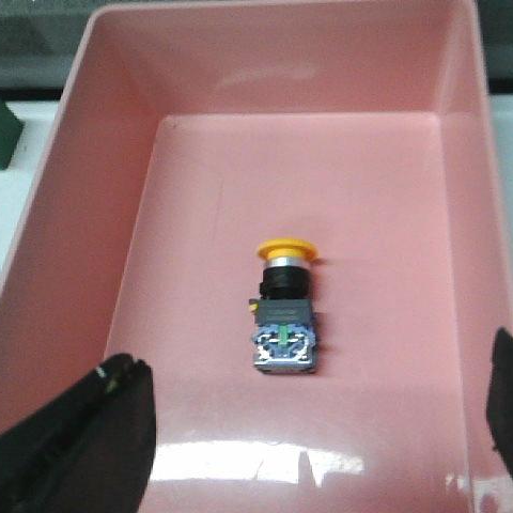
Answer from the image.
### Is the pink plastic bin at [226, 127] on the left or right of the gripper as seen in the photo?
left

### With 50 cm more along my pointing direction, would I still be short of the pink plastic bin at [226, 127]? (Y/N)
N.

